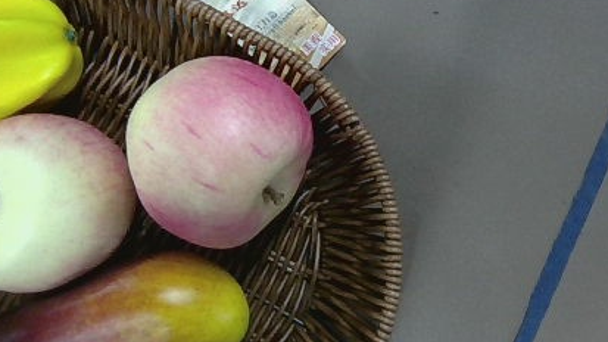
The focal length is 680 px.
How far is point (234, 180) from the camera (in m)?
0.28
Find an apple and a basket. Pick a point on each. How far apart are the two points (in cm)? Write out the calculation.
Apple: at (221, 133), depth ~ 27.4 cm
Basket: at (318, 276), depth ~ 34.4 cm
Gap across the image ~ 8.2 cm
Depth gap = 34.4 - 27.4 = 7.0 cm
Straight-line distance = sqrt(gap across the image**2 + depth gap**2) = sqrt(8.2**2 + 7.0**2) = 10.8 cm
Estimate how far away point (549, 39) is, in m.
0.36
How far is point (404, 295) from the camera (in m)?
0.35
